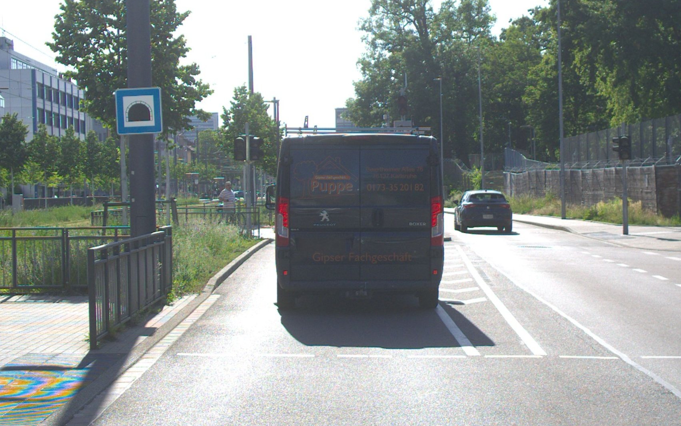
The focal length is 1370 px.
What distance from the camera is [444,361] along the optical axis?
12390mm

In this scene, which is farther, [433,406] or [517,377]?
[517,377]

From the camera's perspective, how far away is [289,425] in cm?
911

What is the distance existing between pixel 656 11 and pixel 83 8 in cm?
4279

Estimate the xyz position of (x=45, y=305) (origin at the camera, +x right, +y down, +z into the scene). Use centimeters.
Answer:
(-386, 120, 1793)

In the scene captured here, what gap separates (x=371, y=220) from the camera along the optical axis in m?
15.8

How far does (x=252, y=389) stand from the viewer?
10.6m

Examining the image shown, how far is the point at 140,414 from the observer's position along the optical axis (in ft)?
30.4

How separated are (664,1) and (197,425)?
194 ft

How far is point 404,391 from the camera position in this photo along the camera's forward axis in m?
10.5

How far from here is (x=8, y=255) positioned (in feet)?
77.6

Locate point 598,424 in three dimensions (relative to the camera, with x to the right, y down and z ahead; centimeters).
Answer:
(173, 140, 914)

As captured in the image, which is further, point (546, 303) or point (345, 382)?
point (546, 303)

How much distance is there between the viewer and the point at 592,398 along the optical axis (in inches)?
401

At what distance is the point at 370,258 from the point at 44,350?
172 inches

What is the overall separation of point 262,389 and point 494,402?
1.84 meters

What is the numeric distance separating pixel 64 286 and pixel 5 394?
9.61 meters

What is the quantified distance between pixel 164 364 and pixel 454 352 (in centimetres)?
280

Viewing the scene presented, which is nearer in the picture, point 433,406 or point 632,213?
point 433,406

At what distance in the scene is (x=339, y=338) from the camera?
46.1ft

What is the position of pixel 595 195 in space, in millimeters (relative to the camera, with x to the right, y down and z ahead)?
(11725, -774, 63003)

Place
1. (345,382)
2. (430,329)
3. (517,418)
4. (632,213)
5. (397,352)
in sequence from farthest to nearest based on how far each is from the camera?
(632,213), (430,329), (397,352), (345,382), (517,418)

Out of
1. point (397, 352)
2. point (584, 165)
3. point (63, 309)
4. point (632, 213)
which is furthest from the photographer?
point (584, 165)
